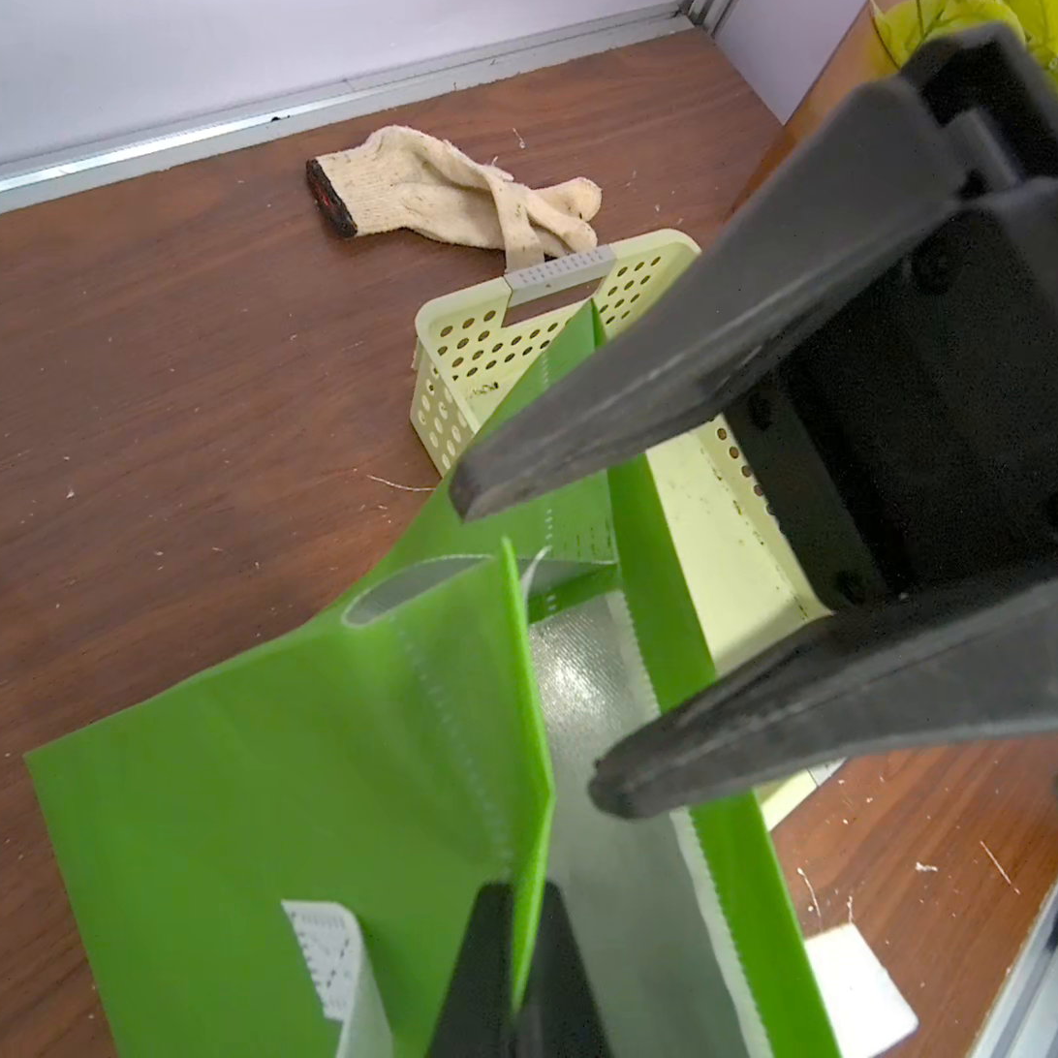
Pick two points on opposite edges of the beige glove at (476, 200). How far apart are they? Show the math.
Actual size ≈ 21.0 cm
Edges: (306, 168), (592, 223)
Size in pixels = sqrt((592 - 306)^2 + (223 - 168)^2) = 291 px
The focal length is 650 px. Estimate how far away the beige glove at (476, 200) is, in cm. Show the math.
Distance = focal length * actual size / size in pixels = 650 * 21.0 / 291 = 46.9 cm
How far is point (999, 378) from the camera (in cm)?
9.9
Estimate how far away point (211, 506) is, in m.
0.36
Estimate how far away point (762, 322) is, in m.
0.09
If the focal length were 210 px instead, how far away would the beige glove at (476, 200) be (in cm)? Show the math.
Distance = focal length * actual size / size in pixels = 210 * 21.0 / 291 = 15.2 cm
